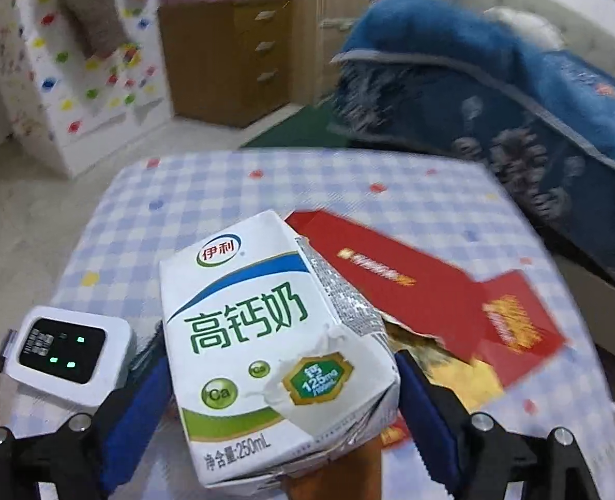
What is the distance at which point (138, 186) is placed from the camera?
0.945 ft

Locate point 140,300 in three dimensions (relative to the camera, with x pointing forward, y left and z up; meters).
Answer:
(0.191, 0.111, -0.033)

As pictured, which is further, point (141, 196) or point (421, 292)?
point (141, 196)

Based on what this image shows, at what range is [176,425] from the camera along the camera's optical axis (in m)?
0.138

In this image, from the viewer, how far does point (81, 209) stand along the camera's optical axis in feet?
3.047

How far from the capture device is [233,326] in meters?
0.107

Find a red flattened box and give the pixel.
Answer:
[433,290]

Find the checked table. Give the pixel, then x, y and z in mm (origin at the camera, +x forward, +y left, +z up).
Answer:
(200,192), at (279, 97, 54)

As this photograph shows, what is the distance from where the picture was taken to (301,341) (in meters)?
0.103

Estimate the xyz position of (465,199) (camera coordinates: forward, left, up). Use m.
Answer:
(0.299, -0.163, 0.054)

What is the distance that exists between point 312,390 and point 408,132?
0.490 meters

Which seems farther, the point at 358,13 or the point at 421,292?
the point at 358,13

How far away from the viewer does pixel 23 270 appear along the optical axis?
0.722 meters

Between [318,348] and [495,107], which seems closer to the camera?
[318,348]

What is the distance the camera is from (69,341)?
146 mm

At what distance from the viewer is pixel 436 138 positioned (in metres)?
0.465

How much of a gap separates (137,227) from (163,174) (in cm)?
8.4

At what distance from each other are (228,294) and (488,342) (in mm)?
168

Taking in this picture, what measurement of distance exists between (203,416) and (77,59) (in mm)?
1370
